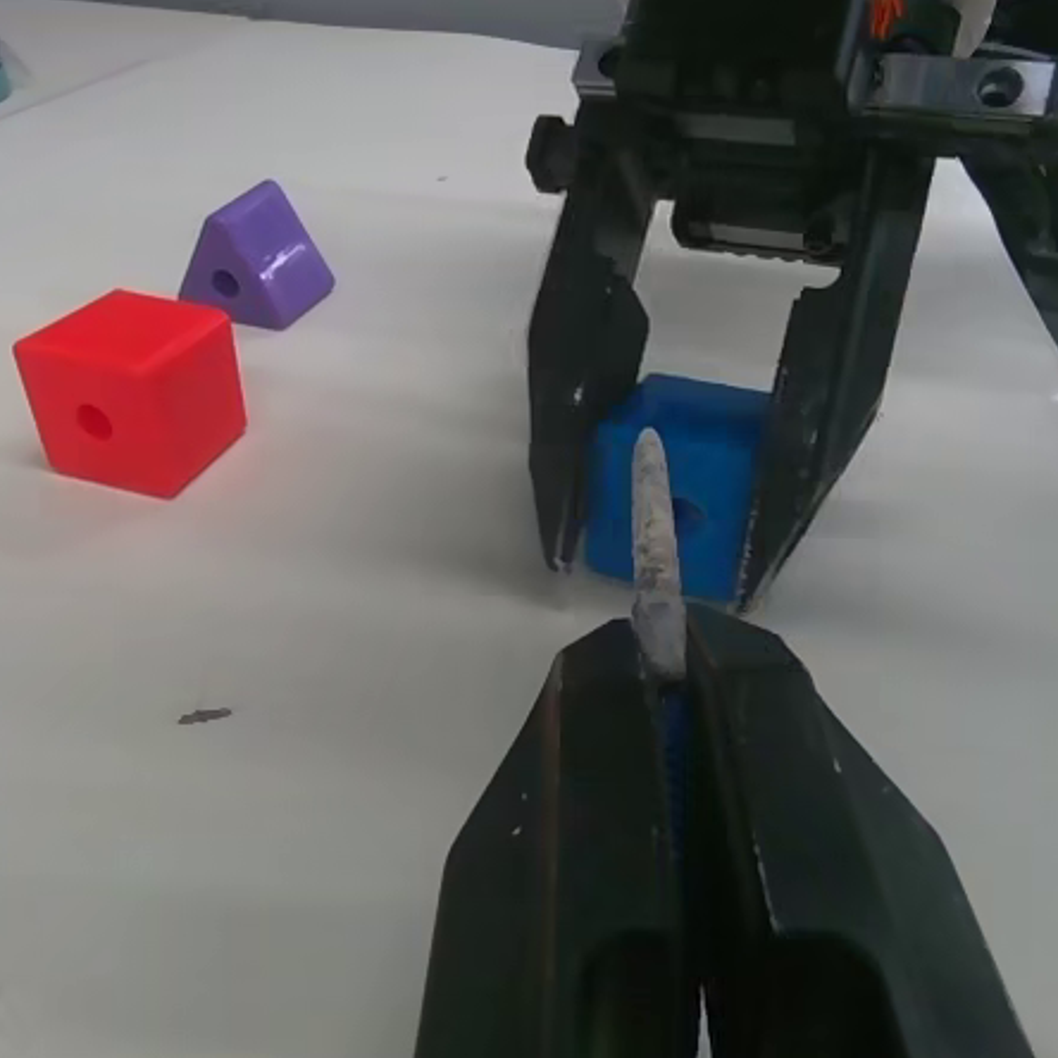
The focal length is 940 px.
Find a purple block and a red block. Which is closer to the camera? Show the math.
Purple block: pixel (258, 270), depth ≈ 23.6 cm
Red block: pixel (132, 380), depth ≈ 17.0 cm
Depths: 17.0 < 23.6
Closer to the camera: red block
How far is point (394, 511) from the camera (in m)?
0.186
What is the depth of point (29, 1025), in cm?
10.7
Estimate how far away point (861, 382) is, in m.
0.144
